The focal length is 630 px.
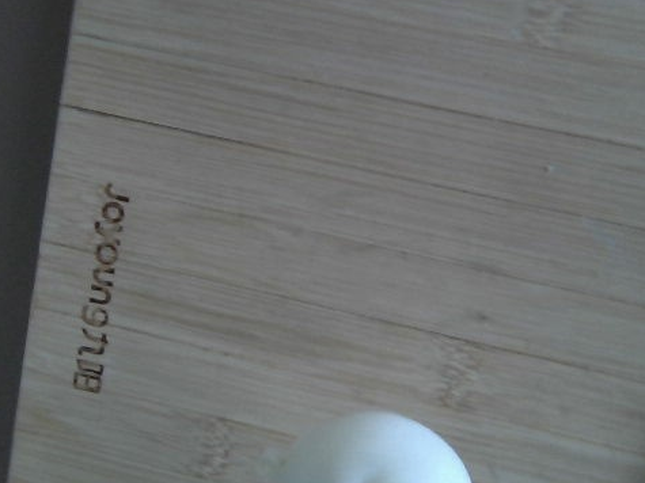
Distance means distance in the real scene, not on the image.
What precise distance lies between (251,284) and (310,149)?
47mm

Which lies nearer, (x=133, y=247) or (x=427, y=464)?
(x=427, y=464)

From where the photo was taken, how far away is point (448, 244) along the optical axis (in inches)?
7.66

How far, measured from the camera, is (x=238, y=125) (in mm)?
197

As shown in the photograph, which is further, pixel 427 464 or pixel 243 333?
pixel 243 333

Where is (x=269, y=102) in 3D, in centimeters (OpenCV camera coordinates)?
(-1.7, -4.3, 19.6)

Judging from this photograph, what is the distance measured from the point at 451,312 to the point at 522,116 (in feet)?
0.208

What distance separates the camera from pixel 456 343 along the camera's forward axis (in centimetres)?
19.7

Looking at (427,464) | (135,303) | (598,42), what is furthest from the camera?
(135,303)

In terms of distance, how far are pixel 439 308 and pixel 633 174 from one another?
7.0 centimetres

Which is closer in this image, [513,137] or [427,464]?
[427,464]

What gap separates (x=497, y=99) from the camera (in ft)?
0.620

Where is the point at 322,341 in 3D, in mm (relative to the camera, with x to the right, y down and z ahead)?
(0, 32, 202)

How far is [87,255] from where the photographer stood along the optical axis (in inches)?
8.12

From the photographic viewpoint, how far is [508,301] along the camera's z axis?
0.638 feet

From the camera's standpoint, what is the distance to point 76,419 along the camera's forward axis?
213 mm

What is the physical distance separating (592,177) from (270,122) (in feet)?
0.323

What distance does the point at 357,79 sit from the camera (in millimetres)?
192

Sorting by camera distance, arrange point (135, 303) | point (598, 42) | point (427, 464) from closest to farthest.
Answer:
1. point (427, 464)
2. point (598, 42)
3. point (135, 303)

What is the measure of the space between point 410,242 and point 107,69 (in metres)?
0.110

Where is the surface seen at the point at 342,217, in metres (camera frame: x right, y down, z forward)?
(0.006, -0.007, 0.197)

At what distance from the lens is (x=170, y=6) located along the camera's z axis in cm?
19.5

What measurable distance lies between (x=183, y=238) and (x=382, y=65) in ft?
0.271
